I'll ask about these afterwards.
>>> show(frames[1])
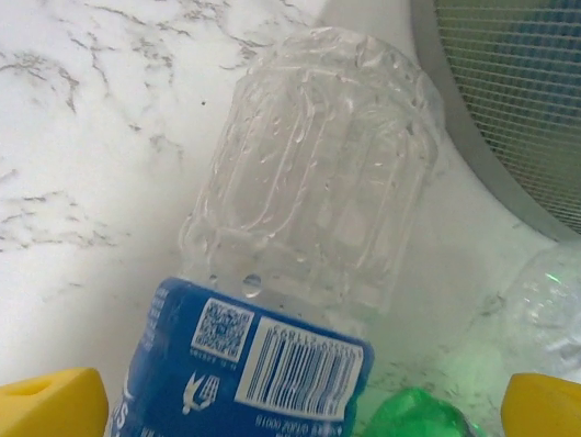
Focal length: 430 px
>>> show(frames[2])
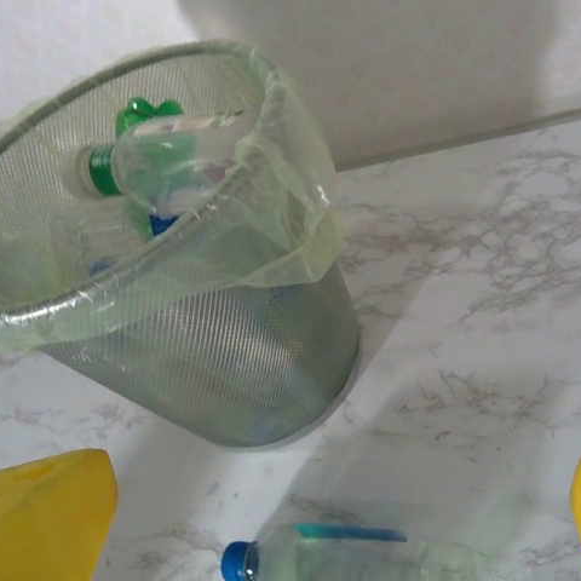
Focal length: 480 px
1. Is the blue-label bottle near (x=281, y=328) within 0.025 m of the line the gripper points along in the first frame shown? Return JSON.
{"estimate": true}
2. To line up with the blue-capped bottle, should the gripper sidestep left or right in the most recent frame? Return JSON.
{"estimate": "left"}
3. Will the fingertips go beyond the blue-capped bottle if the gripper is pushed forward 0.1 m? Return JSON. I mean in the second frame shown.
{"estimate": false}
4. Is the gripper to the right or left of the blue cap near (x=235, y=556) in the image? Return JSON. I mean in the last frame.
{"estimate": "right"}
